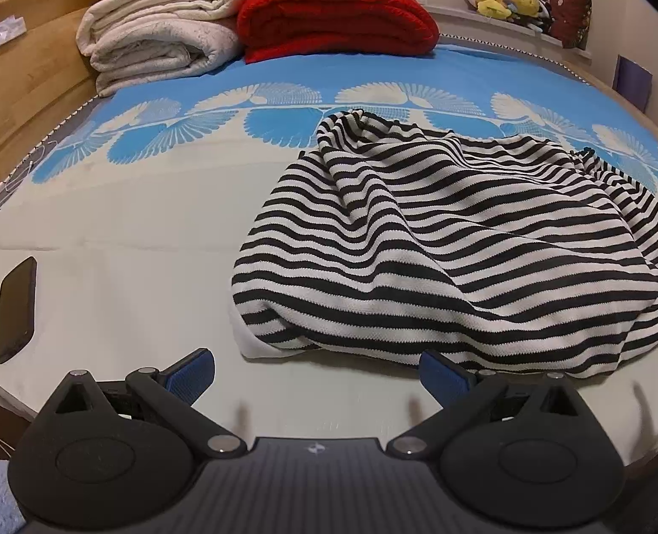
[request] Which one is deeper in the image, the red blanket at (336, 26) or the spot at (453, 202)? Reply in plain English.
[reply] Out of the spot at (453, 202) and the red blanket at (336, 26), the one further from the camera is the red blanket at (336, 26).
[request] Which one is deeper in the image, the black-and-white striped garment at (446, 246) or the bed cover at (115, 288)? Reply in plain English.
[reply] Out of the bed cover at (115, 288) and the black-and-white striped garment at (446, 246), the one further from the camera is the bed cover.
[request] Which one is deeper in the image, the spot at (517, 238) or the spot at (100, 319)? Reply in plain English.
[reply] Out of the spot at (100, 319) and the spot at (517, 238), the one further from the camera is the spot at (100, 319).
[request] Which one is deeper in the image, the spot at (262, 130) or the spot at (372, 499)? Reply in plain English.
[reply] Out of the spot at (372, 499) and the spot at (262, 130), the one further from the camera is the spot at (262, 130).
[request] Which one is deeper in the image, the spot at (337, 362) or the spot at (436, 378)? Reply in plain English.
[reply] Out of the spot at (436, 378) and the spot at (337, 362), the one further from the camera is the spot at (337, 362).
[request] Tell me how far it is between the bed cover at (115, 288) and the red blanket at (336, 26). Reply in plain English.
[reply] The vector from the bed cover at (115, 288) to the red blanket at (336, 26) has a length of 87.8 cm.
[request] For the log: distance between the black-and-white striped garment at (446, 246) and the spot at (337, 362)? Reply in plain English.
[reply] Going straight from the black-and-white striped garment at (446, 246) to the spot at (337, 362) covers 11.9 cm.
